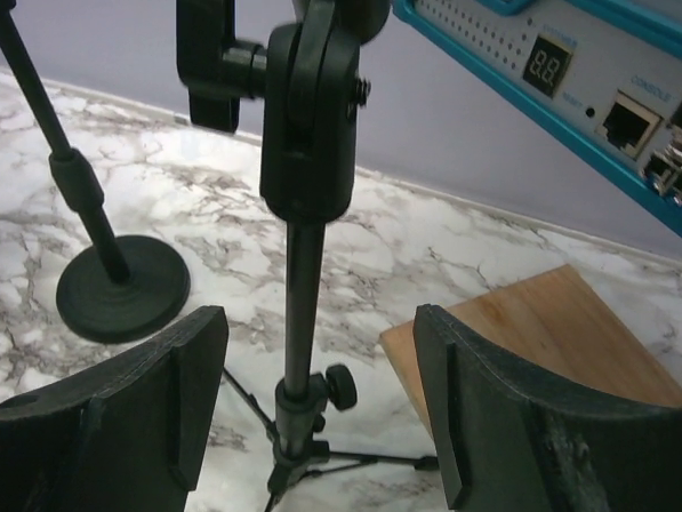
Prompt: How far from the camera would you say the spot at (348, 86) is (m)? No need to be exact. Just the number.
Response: 0.08

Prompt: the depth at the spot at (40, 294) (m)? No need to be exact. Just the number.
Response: 0.39

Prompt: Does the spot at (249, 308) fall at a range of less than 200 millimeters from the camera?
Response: nope

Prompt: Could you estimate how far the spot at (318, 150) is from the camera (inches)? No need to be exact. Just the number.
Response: 3

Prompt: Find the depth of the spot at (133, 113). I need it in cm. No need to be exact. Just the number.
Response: 56

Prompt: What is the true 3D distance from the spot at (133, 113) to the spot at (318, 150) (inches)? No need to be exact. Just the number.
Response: 22

